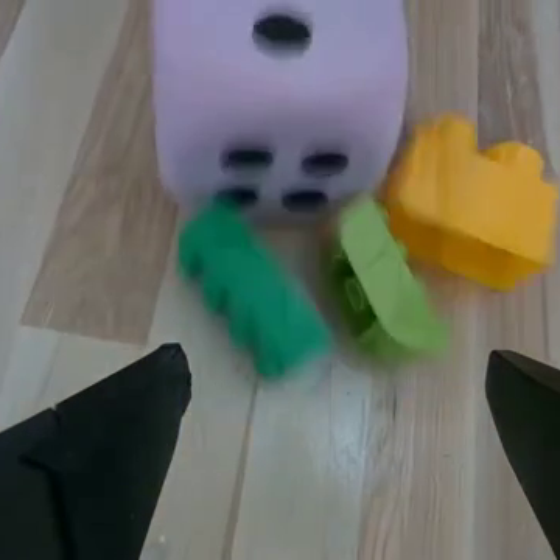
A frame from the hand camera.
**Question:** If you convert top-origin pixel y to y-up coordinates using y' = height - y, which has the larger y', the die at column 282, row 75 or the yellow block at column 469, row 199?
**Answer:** the die

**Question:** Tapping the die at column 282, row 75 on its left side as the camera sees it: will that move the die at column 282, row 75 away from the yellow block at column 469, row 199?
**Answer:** no

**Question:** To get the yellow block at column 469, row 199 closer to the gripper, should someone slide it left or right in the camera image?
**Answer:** left

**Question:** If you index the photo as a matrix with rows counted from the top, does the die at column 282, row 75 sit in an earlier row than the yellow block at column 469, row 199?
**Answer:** yes

